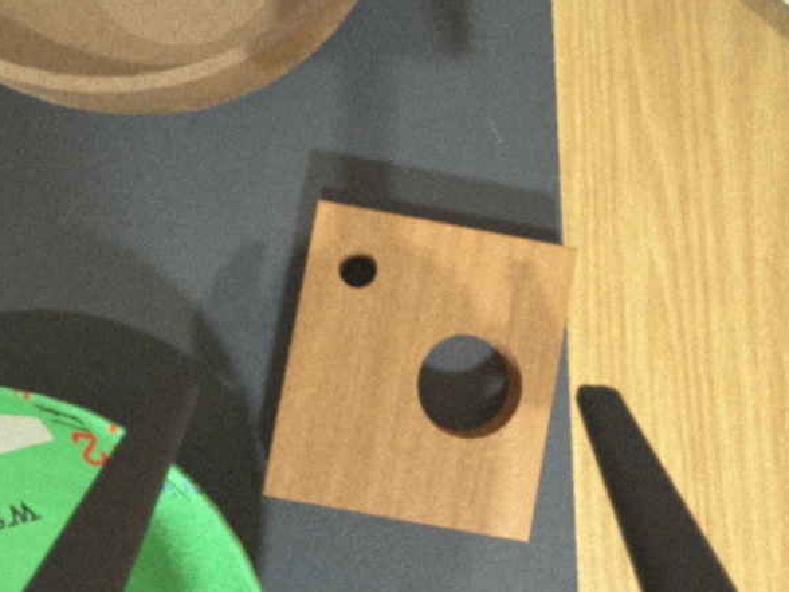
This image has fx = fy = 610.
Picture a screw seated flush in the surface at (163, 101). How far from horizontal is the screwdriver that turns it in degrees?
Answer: 6°
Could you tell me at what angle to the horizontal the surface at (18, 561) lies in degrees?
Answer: 0°
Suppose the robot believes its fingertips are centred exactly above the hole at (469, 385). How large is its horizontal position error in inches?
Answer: 1.0 in
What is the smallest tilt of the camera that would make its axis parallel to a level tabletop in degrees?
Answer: 85°
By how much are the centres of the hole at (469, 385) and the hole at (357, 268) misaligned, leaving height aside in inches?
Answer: 1.7 in
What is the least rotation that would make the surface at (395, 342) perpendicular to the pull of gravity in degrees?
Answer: 0°
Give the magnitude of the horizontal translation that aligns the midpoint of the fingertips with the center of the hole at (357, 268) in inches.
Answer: 1.2 in
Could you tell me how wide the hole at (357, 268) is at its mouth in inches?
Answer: 0.4 in
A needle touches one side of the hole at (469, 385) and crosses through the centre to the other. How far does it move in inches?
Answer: 1.2 in
